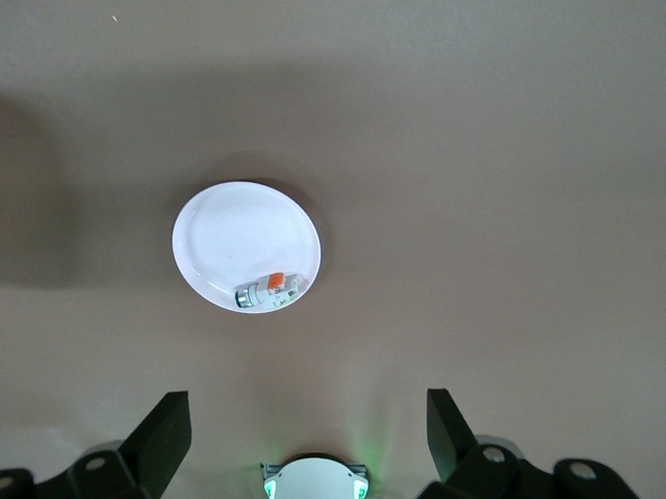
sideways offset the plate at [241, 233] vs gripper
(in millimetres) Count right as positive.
-103

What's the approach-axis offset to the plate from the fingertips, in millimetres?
351

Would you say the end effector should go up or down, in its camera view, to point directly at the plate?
up

